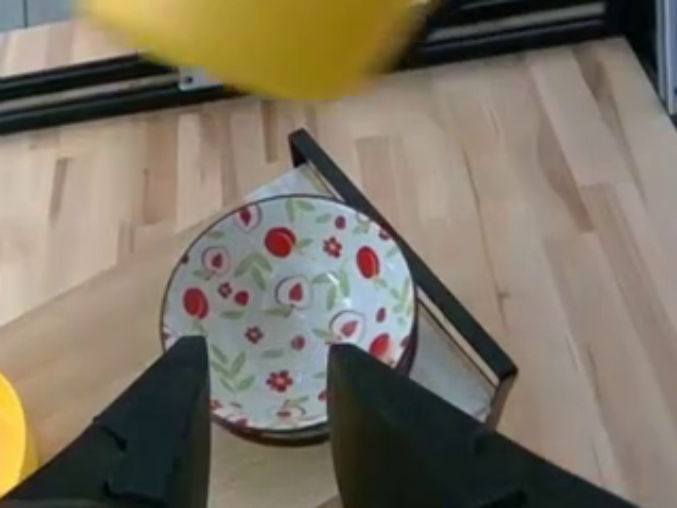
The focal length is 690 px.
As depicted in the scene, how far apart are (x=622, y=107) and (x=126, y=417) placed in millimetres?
700

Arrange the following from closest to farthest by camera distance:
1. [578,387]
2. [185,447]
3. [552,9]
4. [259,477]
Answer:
[185,447] < [259,477] < [578,387] < [552,9]

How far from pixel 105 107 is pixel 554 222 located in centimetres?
46.1

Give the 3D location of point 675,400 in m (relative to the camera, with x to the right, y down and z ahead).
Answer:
(0.234, 0.104, 0.537)

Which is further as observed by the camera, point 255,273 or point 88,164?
point 88,164

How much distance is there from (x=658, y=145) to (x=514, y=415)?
0.30m

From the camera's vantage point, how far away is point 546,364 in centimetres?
55.5

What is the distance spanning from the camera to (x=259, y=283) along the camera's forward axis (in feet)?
1.19

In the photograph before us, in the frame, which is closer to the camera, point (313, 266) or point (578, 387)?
point (313, 266)

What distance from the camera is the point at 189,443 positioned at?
0.250 ft

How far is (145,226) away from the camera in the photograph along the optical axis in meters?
0.64

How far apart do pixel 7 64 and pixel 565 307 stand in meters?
0.67

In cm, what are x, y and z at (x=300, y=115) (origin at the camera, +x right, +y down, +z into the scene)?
(-4.2, -14.2, 71.1)

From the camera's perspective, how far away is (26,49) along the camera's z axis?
79.3 cm

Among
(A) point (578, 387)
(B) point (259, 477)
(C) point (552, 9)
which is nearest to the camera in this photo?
(B) point (259, 477)

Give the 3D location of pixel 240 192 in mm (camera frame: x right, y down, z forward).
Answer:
(-96, -59, 658)

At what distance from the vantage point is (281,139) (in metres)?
0.69

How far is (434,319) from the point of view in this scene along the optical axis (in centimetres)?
39.8

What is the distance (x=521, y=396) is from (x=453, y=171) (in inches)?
8.65

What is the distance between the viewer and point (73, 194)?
665mm

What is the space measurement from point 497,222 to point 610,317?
0.12 meters

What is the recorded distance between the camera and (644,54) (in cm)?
72.8

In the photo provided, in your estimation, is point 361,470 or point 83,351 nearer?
point 361,470
